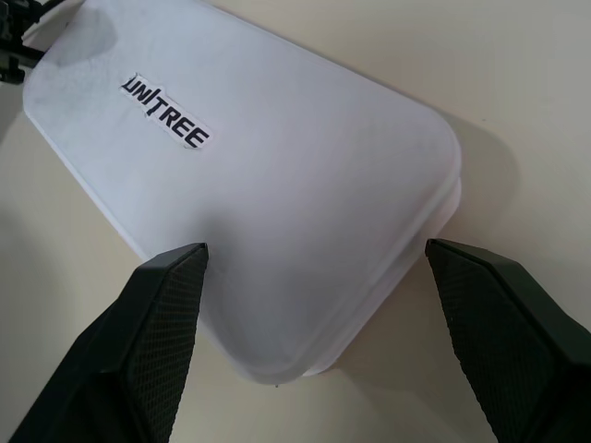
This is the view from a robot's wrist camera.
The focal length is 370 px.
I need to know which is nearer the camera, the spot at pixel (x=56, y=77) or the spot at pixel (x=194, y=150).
It looks like the spot at pixel (x=194, y=150) is nearer.
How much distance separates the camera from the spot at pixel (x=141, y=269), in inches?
It's about 3.0 in away.
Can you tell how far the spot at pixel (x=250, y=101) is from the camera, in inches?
Its depth is about 4.7 in.
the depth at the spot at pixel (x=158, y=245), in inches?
Its depth is about 4.4 in.
